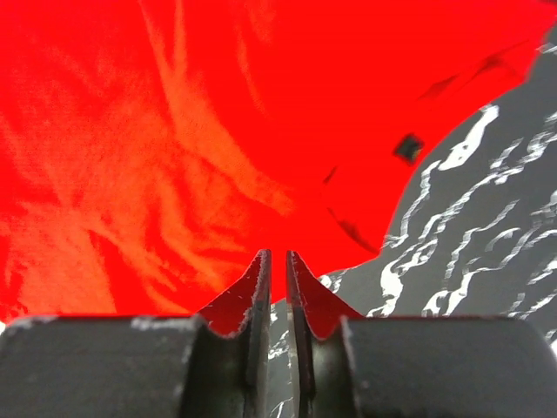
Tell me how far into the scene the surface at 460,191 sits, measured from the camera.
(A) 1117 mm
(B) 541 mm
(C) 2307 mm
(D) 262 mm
(D)
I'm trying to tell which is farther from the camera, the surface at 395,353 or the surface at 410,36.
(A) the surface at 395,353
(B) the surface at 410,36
(B)
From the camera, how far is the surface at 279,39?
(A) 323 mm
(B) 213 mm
(B)
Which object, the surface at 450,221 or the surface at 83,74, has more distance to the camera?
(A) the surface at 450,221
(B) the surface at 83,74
(A)
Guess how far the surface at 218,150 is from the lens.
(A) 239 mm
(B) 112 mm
(A)
